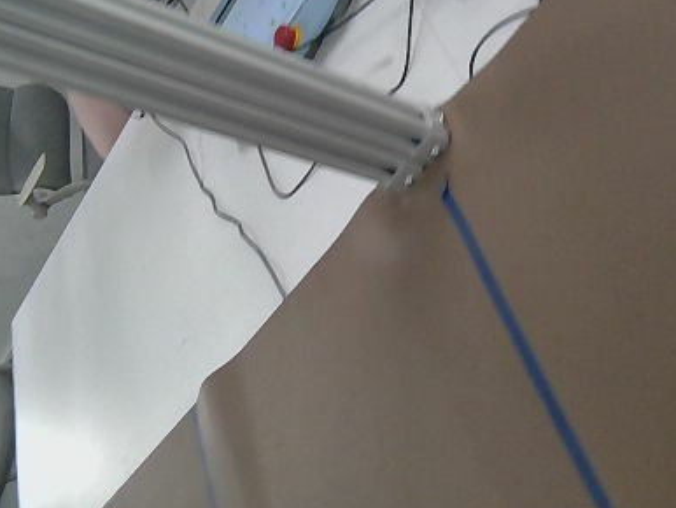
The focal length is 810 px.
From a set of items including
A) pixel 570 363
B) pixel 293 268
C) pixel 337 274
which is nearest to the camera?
pixel 570 363

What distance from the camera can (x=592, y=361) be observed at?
460 mm

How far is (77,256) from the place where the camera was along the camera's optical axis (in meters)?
1.226

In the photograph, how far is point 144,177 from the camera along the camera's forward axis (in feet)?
3.913

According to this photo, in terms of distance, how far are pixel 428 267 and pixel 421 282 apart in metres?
0.012

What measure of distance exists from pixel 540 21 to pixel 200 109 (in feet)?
0.778

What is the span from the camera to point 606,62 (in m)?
0.495

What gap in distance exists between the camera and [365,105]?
553mm

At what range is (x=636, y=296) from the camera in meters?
0.446

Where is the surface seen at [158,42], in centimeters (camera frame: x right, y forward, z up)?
(-11.4, 51.3, 13.4)

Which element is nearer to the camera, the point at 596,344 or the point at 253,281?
the point at 596,344

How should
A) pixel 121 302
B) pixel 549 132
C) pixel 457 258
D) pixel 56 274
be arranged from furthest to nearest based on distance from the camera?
pixel 56 274 → pixel 121 302 → pixel 457 258 → pixel 549 132

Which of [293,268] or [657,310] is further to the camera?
[293,268]

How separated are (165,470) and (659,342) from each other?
51.3 centimetres

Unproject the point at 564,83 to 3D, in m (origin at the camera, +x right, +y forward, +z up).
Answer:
(0.145, 0.519, 0.109)

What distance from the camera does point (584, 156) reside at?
0.494m

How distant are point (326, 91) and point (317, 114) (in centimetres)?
1.7

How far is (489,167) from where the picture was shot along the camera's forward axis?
1.830 feet

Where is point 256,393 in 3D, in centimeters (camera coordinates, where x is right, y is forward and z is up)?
(-7.1, 71.1, -12.2)

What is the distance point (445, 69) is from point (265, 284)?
0.321m

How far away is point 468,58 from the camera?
0.796 meters

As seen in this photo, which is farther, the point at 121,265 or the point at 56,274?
the point at 56,274

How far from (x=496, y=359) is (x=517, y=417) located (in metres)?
0.040
